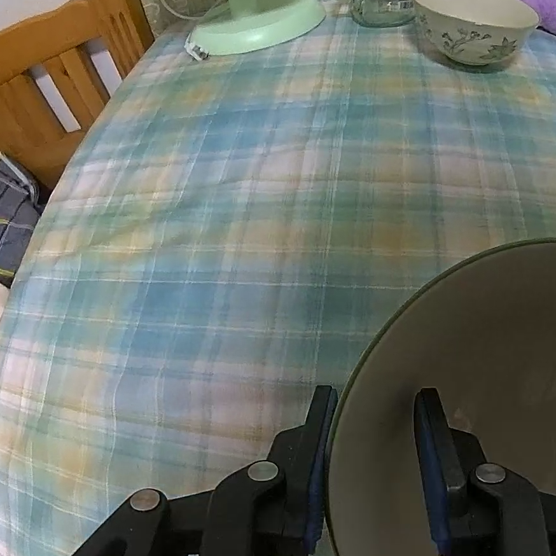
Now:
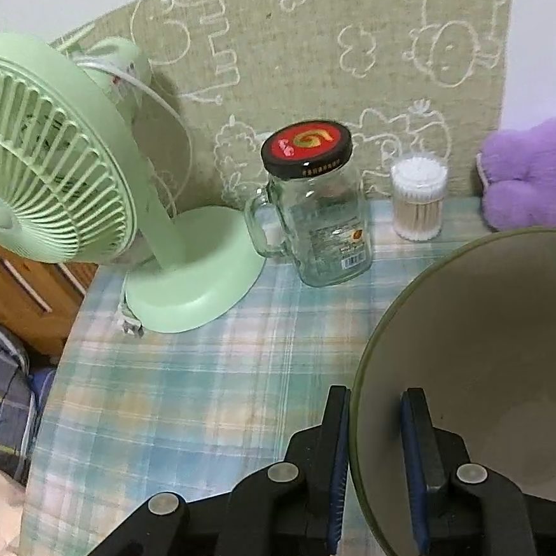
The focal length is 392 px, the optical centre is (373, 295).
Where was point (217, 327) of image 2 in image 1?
[283, 46]
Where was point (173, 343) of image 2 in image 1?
[240, 58]
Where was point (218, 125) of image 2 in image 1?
out of view
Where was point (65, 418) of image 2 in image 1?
[115, 122]
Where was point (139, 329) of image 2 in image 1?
[204, 58]
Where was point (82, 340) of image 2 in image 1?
[140, 75]
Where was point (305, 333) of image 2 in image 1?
[364, 45]
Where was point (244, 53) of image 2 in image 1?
out of view
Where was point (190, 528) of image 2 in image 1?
on the gripper
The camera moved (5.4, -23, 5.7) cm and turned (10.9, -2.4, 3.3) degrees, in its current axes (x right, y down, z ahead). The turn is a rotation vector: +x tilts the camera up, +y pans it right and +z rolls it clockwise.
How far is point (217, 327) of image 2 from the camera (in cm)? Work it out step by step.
Same point in image 1: (283, 46)
Lens distortion: too large to triangulate
Depth by eye ≈ 35.9 cm
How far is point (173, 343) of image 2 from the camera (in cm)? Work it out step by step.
Same point in image 1: (240, 58)
Lens distortion: too large to triangulate
Depth by eye ≈ 35.1 cm
